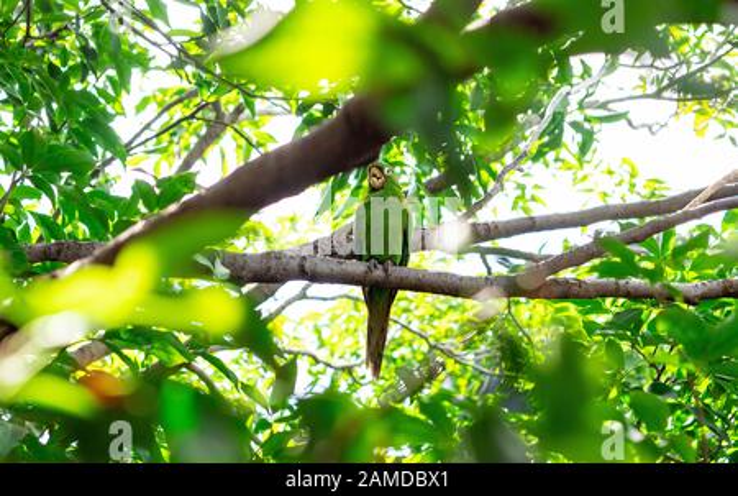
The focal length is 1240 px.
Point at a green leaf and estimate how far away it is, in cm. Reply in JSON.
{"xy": [66, 160], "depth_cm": 187.2}
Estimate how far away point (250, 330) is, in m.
1.216
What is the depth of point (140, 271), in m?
1.173
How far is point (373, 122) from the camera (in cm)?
117.6
